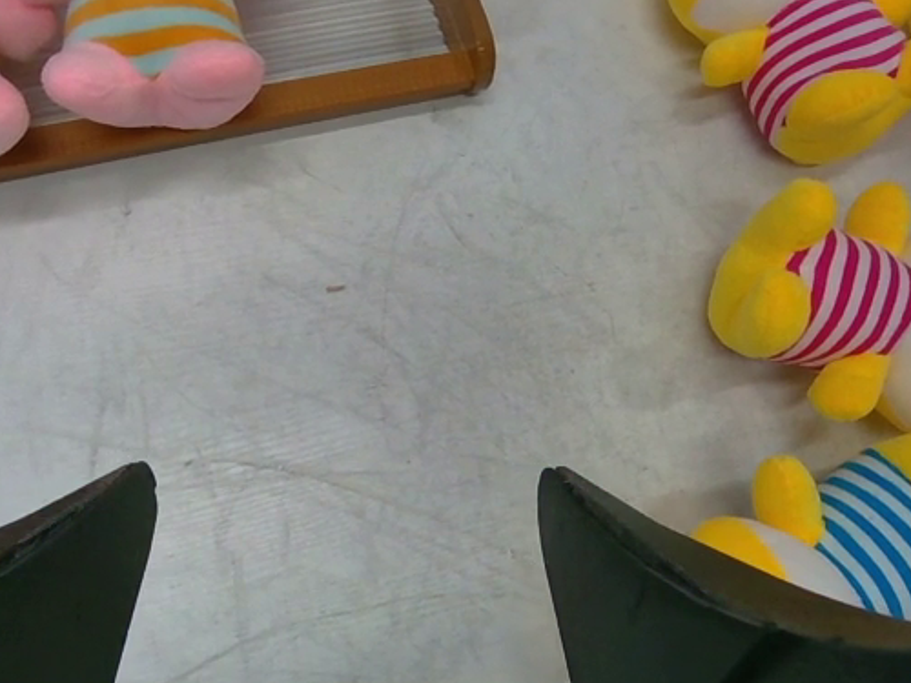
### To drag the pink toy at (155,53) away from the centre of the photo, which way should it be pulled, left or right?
left

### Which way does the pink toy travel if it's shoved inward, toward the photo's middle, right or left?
right

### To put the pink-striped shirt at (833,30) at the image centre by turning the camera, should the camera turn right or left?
right

